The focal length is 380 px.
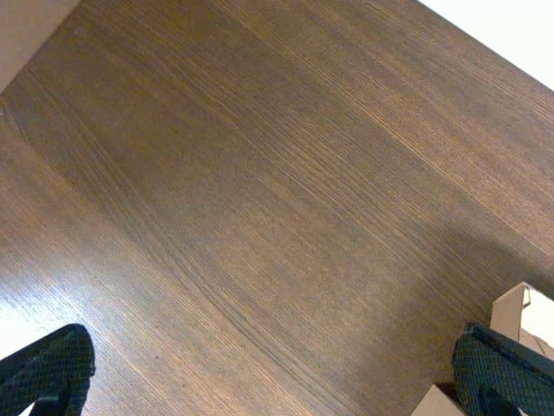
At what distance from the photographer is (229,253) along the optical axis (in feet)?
1.36

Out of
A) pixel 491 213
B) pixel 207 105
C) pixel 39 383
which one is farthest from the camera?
pixel 207 105

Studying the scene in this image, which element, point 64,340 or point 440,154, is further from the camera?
point 440,154

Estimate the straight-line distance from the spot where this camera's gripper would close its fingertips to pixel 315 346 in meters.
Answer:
0.32

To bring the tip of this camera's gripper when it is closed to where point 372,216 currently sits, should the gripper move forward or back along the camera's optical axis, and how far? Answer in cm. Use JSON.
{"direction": "forward", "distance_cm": 31.0}

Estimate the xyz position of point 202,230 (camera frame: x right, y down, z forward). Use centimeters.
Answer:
(-8.3, 2.5, 42.2)

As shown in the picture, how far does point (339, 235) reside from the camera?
15.97 inches

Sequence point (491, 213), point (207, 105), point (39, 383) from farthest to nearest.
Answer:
1. point (207, 105)
2. point (491, 213)
3. point (39, 383)

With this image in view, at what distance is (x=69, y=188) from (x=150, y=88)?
15.4cm

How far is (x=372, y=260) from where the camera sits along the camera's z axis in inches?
15.68

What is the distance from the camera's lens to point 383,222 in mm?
403

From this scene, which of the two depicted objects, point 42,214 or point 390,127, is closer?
point 390,127

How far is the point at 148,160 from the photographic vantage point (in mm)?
441

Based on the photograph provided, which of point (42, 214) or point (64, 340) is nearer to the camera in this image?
point (64, 340)

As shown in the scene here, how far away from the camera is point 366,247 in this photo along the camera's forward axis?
1.315 ft

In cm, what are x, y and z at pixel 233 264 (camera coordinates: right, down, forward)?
(-4.8, 6.1, 41.3)

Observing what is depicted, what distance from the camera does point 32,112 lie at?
0.47m

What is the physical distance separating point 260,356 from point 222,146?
236 mm

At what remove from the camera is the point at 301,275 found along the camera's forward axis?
0.40 meters

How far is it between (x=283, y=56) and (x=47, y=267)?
0.37 meters

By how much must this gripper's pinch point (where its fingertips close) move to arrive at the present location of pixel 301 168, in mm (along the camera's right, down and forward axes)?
(28, -78, 325)

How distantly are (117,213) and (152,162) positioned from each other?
72 mm

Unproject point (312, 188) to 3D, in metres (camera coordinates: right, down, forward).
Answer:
(0.039, -0.021, 0.416)

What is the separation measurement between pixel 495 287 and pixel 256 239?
254 mm

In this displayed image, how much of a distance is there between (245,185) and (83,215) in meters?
0.19

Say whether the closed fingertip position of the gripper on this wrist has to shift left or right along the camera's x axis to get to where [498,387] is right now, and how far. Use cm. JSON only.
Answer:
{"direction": "right", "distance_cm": 4.6}

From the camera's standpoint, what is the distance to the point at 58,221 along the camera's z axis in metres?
0.44
